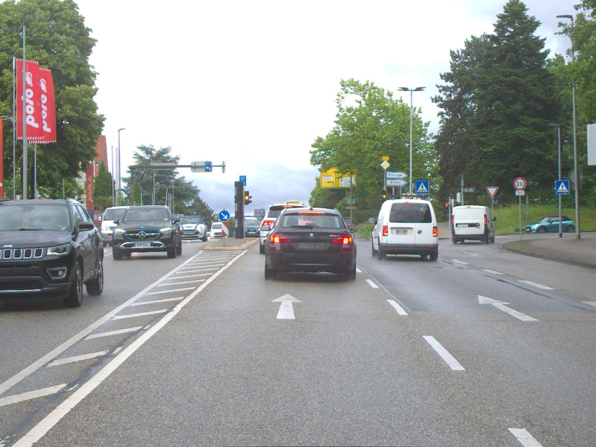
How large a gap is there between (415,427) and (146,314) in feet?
31.1

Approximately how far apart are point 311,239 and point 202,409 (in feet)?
49.2

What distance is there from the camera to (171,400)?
991 cm

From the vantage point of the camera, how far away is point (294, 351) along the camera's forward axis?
43.3 feet

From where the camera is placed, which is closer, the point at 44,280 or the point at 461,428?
the point at 461,428

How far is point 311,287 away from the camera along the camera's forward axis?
2396cm

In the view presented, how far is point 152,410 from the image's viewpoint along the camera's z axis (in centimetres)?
941

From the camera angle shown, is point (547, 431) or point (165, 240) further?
point (165, 240)

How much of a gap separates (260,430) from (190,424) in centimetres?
55

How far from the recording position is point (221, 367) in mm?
12111

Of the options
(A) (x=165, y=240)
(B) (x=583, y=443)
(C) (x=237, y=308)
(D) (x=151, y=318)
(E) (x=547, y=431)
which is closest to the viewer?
(B) (x=583, y=443)

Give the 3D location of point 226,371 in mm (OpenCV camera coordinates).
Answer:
(-651, 1333, 11583)

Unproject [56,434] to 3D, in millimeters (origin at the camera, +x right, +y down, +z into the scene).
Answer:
(-1596, 1381, 8449)

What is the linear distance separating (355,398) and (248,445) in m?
2.18

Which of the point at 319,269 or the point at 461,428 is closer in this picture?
the point at 461,428

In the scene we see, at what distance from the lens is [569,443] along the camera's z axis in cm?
836

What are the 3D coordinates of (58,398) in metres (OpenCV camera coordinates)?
(-1.87, 1.36, 9.99)

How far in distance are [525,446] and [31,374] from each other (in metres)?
4.98

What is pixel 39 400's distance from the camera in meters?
9.84

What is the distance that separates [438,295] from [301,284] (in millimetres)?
3736

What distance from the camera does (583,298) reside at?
22.2 meters

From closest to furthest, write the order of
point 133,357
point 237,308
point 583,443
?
point 583,443, point 133,357, point 237,308

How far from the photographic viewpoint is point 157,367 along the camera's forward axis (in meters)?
11.9
